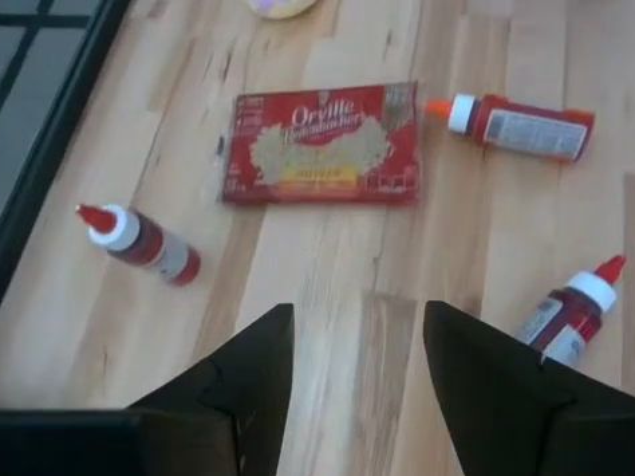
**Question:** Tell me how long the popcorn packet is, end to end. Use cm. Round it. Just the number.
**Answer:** 16

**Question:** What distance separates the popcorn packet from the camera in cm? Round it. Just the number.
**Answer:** 35

